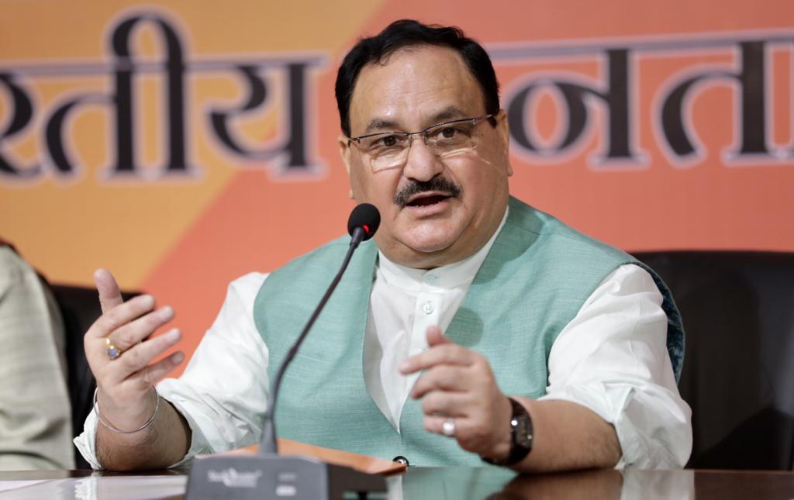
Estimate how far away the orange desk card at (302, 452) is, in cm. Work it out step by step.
Endpoints: (198, 455), (390, 474)
Actual size ≈ 17.3 cm
Size in the image = √((390 − 198)² + (474 − 455)²) = 193 px
Focal length ≈ 3290 px
Depth = focal length × actual size ÷ size in the image = 3290 × 17.3 ÷ 193 = 294.9 cm
